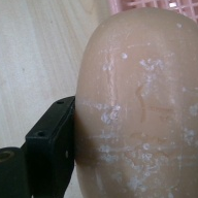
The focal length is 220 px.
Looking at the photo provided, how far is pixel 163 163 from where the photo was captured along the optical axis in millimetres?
68

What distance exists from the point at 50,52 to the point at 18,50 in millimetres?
27

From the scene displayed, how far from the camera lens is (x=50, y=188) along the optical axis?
71mm

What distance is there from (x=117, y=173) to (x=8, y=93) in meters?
0.143

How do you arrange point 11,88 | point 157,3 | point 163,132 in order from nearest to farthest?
point 163,132 → point 157,3 → point 11,88

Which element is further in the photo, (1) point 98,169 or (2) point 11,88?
(2) point 11,88

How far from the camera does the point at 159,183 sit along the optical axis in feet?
0.224

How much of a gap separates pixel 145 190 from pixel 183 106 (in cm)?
2.9

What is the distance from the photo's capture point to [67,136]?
78 millimetres

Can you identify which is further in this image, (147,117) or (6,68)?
(6,68)

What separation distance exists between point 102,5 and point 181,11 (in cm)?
6.5

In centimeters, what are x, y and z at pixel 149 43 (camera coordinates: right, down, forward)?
(1.6, -1.8, 7.0)

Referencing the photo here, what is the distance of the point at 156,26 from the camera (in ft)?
0.237

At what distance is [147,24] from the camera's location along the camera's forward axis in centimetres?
7.3

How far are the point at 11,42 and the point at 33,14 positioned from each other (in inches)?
1.16

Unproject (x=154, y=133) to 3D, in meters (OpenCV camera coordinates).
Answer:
(0.017, 0.011, 0.068)

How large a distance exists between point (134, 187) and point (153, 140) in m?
0.016

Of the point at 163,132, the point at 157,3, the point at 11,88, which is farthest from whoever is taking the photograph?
the point at 11,88

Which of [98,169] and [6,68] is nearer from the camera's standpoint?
[98,169]

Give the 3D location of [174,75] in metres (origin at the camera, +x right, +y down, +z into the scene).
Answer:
(0.024, -0.007, 0.069)

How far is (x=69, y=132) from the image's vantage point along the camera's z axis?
0.080 metres

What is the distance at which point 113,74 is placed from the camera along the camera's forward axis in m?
0.072

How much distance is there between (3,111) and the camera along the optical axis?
7.40 inches
